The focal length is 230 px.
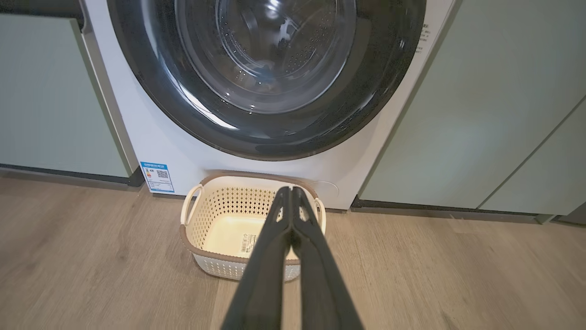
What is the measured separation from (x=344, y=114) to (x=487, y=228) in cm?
75.6

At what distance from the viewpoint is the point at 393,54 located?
1.140 ft

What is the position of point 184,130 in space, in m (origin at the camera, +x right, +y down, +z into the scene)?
(-0.238, -0.063, 0.492)

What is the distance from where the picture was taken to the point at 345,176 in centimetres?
58.8

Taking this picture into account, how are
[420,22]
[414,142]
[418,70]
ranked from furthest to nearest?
[414,142]
[418,70]
[420,22]

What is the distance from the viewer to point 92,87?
0.427 meters

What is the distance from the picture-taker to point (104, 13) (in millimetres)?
345

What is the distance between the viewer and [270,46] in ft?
1.308

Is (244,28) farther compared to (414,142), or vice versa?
(414,142)

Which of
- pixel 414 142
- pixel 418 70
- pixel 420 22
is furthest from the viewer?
pixel 414 142

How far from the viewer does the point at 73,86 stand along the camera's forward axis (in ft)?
1.391

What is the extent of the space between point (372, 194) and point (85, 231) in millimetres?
782

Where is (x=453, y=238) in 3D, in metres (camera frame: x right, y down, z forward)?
(0.519, 0.255, 0.701)

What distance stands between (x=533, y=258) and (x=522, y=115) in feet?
1.770

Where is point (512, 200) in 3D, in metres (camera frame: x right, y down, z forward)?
(0.700, 0.129, 0.676)

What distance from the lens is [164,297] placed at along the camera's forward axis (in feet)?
1.538

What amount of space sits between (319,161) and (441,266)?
18.29 inches

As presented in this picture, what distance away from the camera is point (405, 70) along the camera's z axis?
35.6 cm

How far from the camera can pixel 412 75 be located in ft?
1.349

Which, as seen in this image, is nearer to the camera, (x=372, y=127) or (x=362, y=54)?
(x=362, y=54)

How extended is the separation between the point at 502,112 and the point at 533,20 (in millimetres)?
189

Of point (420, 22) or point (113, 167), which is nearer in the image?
point (420, 22)

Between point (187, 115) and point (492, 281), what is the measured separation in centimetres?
89.7
